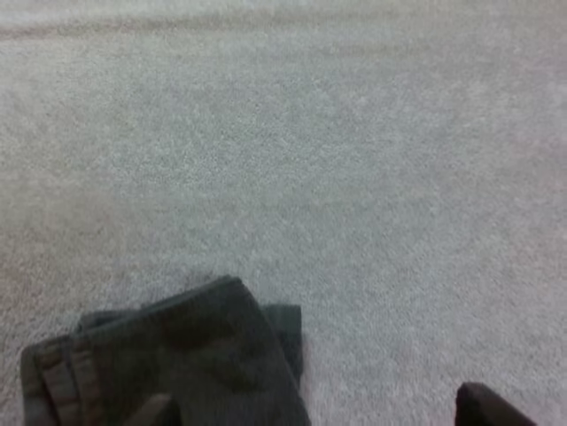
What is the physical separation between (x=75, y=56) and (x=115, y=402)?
8.20 inches

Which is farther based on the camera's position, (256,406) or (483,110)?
(483,110)

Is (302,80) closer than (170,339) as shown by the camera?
No

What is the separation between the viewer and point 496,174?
0.365 meters

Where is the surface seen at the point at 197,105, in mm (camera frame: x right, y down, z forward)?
(-60, -73, 337)

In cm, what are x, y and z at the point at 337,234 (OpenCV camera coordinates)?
(2.7, 0.8, 33.2)

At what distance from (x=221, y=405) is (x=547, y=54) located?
33.6 centimetres

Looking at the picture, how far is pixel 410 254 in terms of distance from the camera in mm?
331

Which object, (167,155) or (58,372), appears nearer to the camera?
(58,372)

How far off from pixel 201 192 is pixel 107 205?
0.175ft

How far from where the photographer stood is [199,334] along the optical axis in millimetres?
255

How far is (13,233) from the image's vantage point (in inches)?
11.53

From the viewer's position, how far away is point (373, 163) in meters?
0.353

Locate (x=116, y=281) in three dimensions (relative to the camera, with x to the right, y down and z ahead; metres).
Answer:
(-0.095, 0.032, 0.291)

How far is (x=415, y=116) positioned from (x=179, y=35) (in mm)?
164

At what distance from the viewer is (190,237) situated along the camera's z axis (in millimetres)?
309

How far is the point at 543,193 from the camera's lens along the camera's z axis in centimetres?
36.4

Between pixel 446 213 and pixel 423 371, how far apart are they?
101 millimetres

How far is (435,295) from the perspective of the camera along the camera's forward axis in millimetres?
325

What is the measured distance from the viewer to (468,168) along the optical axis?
0.363 m

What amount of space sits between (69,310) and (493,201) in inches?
10.42
